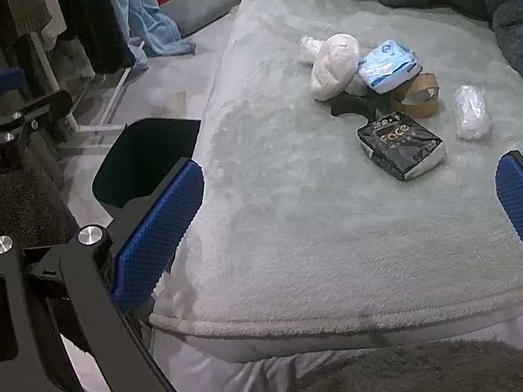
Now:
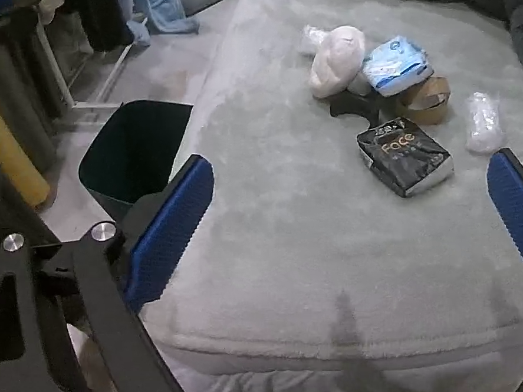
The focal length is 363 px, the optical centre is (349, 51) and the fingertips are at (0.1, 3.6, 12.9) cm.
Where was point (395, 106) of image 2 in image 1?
[390, 103]
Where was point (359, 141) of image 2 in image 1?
[360, 135]
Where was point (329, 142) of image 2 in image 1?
[332, 138]
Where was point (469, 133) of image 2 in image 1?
[458, 122]
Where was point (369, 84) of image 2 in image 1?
[365, 83]
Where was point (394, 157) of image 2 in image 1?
[392, 145]
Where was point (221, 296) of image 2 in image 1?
[239, 284]
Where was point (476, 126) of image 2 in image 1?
[464, 115]
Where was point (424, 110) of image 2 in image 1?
[416, 105]
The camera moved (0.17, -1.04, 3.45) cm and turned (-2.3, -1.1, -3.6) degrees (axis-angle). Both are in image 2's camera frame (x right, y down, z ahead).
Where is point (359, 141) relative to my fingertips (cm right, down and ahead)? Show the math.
Same point in image 1: (360, 135)
Lens distortion: small
Corrected for the turn = (360, 135) rotated by (2.3, 1.1, 3.6) degrees = (362, 121)
Parallax in y = 121 - 141 = -20 px
Pixels from centre = 121 - 51 = 70 px
Depth = (focal length * move down - pixels from centre * move ahead) / parallax = (363 * (-1.04) - 70 * 3.45) / (-20) = (-377.52 - 241.5) / (-20) = -619.02 / (-20) = 31.0 cm
Right of the camera ~ 0.9 cm
Down from the camera ~ 7.9 cm
From the fingertips = (right, down, depth) - fingertips = (0.9, 7.9, 31.0) - (0.1, 3.6, 12.9) = (0.8, 4.3, 18.1) cm
Between the fingers? no
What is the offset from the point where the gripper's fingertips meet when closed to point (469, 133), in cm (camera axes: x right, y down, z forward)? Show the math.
Same point in image 1: (458, 122)
Lens distortion: small
Corrected for the turn = (458, 122) rotated by (2.3, 1.1, 3.6) degrees = (461, 114)
Parallax in y = 114 - 133 = -19 px
Pixels from centre = 114 - 51 = 63 px
Depth = (focal length * move down - pixels from centre * move ahead) / parallax = (363 * (-1.04) - 63 * 3.45) / (-19) = (-377.52 - 217.35) / (-19) = -594.87 / (-19) = 31.3 cm
Right of the camera ~ 10.9 cm
Down from the camera ~ 7.5 cm
From the fingertips = (right, down, depth) - fingertips = (10.9, 7.5, 31.3) - (0.1, 3.6, 12.9) = (10.8, 3.9, 18.4) cm
Between the fingers? no
